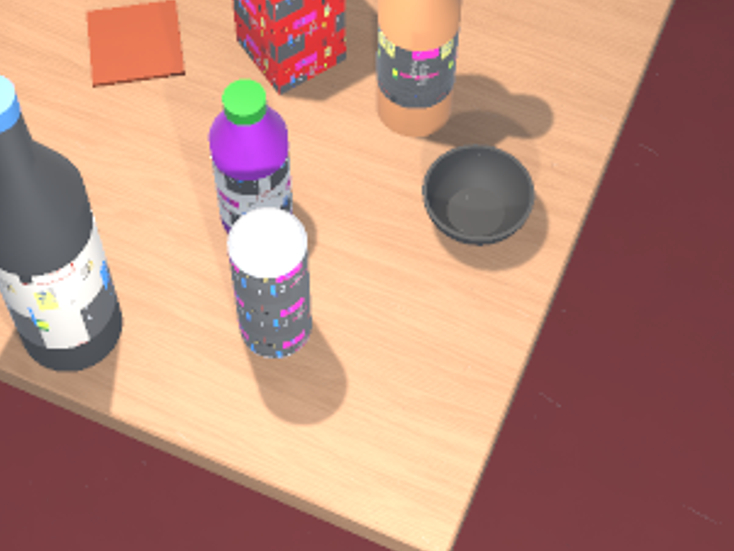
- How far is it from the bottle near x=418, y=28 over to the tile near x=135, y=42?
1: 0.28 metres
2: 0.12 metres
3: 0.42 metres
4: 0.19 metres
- 1
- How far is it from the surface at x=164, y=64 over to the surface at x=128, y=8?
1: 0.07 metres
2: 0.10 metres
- 1
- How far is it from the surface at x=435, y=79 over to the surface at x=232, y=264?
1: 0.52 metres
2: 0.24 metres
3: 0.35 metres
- 2
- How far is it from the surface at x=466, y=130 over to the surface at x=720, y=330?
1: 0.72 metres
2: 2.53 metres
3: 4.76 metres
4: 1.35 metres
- 1
